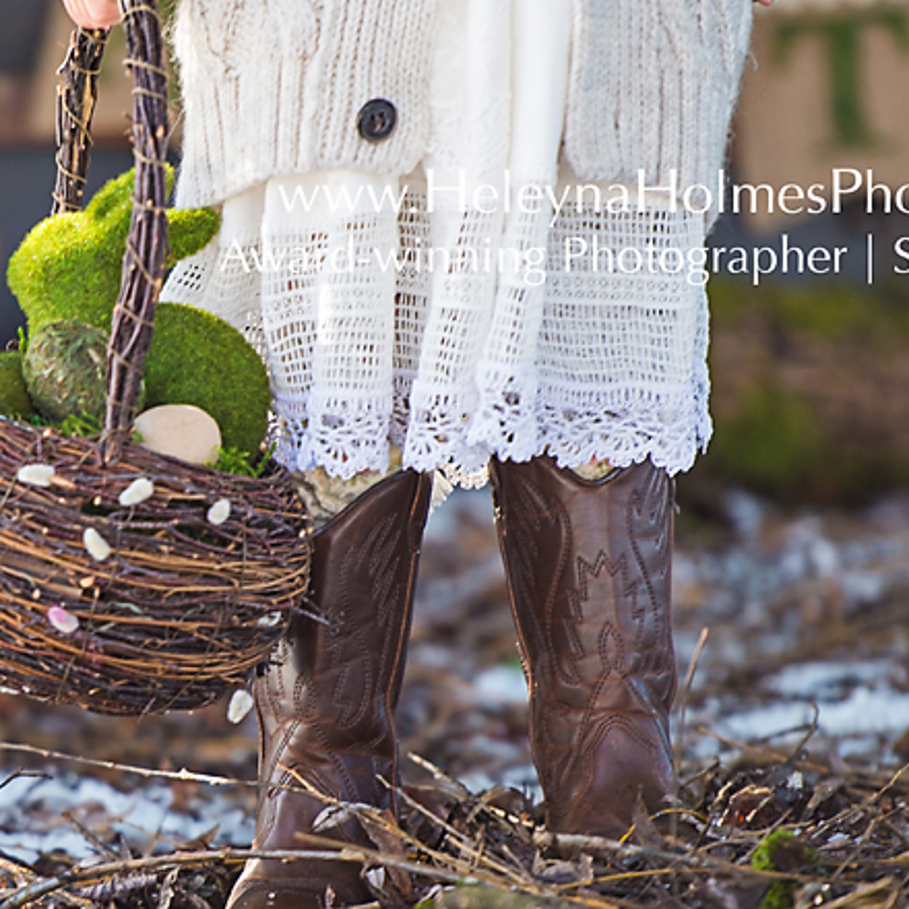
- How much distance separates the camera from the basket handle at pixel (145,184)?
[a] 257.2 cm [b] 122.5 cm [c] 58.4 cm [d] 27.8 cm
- b
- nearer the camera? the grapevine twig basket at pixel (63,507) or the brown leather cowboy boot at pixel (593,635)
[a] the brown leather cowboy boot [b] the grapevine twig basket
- b
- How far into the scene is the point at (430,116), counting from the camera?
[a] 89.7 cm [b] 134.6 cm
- b
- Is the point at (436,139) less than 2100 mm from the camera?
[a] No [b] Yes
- b
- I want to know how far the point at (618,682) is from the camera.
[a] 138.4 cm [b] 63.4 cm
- a
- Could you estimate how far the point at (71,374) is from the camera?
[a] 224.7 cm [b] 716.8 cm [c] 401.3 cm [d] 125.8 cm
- d
